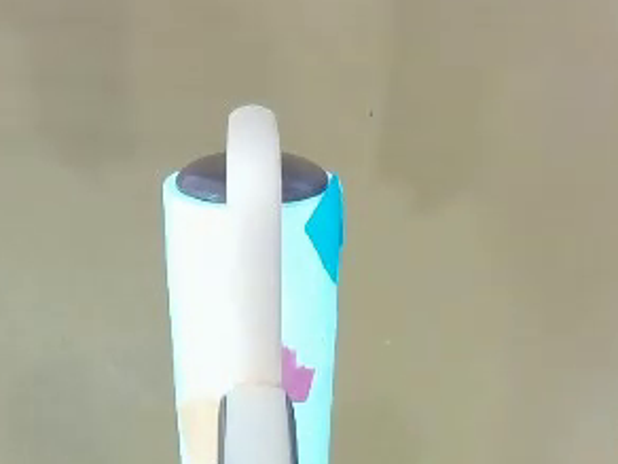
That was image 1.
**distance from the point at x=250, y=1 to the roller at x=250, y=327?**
Taking depth into account, the point at x=250, y=1 and the roller at x=250, y=327 are 27.1 cm apart.

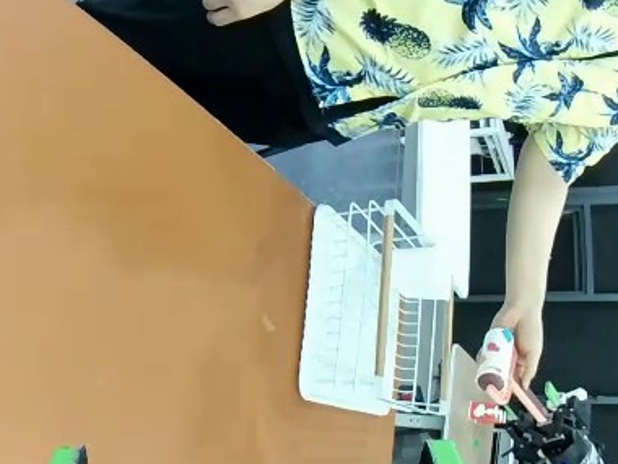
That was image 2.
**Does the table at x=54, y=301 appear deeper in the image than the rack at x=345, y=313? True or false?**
False.

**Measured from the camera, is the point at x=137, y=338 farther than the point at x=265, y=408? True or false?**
False.

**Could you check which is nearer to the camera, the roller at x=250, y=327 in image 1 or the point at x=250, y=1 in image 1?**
Measured from the camera, the closer of the roller at x=250, y=327 in image 1 and the point at x=250, y=1 in image 1 is the roller at x=250, y=327 in image 1.

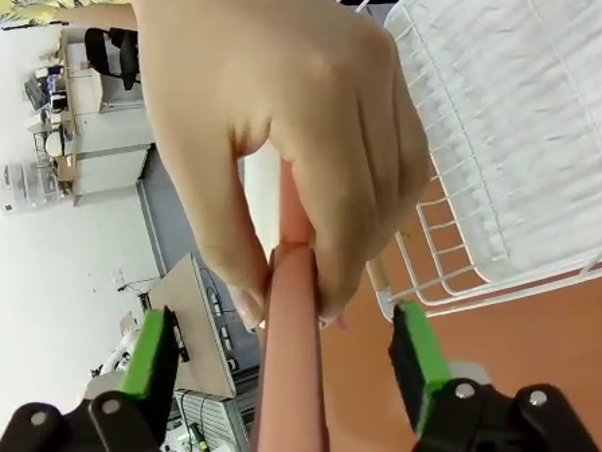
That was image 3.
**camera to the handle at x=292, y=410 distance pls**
The range from the camera to the handle at x=292, y=410 is 11.8 cm.

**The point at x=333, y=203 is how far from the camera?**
The depth of the point at x=333, y=203 is 15.5 cm.

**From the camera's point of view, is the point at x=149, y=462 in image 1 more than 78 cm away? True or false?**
False.

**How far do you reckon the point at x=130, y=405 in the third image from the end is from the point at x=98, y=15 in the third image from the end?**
A string stretched from the point at x=130, y=405 in the third image from the end to the point at x=98, y=15 in the third image from the end would measure 23.3 cm.

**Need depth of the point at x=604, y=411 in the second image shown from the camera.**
The camera sees the point at x=604, y=411 in the second image shown at a depth of 331.5 cm.

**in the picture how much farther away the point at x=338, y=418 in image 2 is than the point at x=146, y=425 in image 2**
Compared with the point at x=146, y=425 in image 2, the point at x=338, y=418 in image 2 is farther from the lens by 43.2 cm.

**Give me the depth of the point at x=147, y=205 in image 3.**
In camera coordinates, the point at x=147, y=205 in image 3 has a depth of 524.6 cm.

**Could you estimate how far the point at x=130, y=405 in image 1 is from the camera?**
The camera sees the point at x=130, y=405 in image 1 at a depth of 45.1 cm.

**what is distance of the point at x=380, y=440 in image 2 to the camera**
The camera's distance to the point at x=380, y=440 in image 2 comes out to 118.5 cm.

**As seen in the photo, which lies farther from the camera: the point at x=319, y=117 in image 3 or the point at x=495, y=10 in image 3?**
Seen from the camera, of the point at x=319, y=117 in image 3 and the point at x=495, y=10 in image 3 the further one is the point at x=495, y=10 in image 3.

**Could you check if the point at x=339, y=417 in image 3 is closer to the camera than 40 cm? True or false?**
False.

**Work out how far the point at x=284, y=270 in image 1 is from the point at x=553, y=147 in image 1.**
The point at x=284, y=270 in image 1 and the point at x=553, y=147 in image 1 are 27.4 cm apart.

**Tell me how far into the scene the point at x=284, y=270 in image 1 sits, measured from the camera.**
The distance from the camera to the point at x=284, y=270 in image 1 is 18.8 cm.

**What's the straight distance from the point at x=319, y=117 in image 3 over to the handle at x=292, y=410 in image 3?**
In the real scene, the point at x=319, y=117 in image 3 and the handle at x=292, y=410 in image 3 are separated by 8.5 cm, point to point.

